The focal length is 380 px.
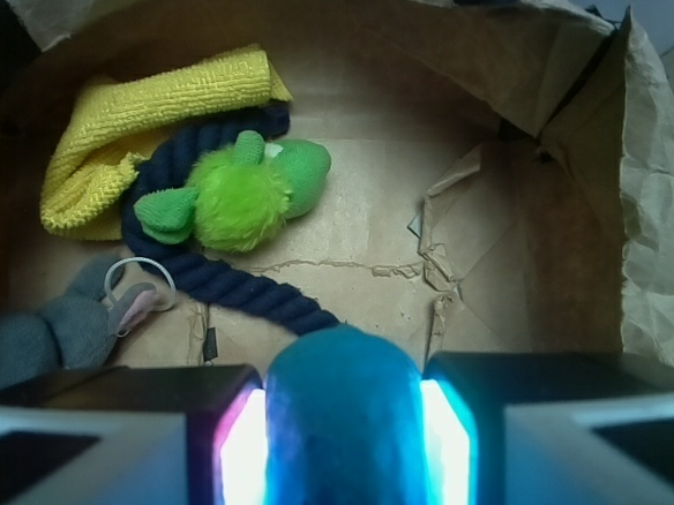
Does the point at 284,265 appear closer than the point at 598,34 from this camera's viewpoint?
No

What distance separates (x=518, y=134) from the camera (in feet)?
0.639

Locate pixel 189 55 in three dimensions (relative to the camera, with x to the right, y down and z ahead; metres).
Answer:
(-0.064, -0.086, 0.160)

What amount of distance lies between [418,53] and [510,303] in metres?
0.127

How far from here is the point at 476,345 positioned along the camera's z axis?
0.188 metres

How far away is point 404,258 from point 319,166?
0.210 ft

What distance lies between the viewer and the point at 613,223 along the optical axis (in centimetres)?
10.9

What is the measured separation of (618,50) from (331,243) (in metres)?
0.129

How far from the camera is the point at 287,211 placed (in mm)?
154

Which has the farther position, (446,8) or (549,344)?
(549,344)

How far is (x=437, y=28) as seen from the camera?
0.131 metres

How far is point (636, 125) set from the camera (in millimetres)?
91

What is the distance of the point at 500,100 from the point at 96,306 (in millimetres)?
177

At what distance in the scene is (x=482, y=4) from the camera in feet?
0.310

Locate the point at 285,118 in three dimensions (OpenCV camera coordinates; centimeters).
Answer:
(-2.4, -6.3, 17.8)

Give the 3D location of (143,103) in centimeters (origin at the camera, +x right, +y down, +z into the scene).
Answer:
(-6.8, -5.3, 13.0)

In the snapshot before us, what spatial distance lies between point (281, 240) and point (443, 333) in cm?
9.1

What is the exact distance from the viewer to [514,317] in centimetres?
19.3

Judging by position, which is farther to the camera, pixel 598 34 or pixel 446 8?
pixel 446 8

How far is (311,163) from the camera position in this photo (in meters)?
0.155

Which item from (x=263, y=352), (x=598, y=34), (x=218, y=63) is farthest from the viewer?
(x=263, y=352)

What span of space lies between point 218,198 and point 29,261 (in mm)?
102

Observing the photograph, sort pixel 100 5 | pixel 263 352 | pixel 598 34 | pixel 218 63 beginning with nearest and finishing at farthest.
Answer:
pixel 598 34 < pixel 100 5 < pixel 218 63 < pixel 263 352
